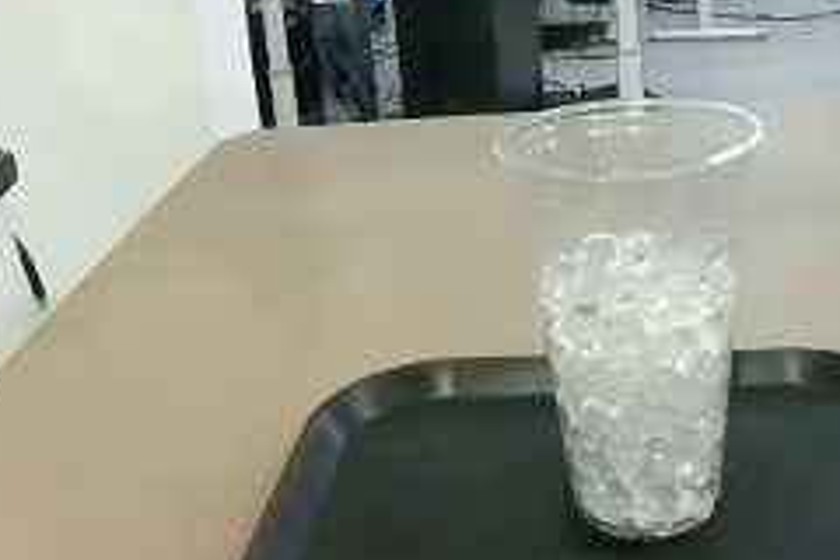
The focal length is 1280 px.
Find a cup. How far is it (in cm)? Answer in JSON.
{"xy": [635, 180], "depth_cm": 39.1}
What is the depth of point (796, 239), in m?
0.694
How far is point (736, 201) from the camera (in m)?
0.420
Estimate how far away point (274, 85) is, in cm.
303.9
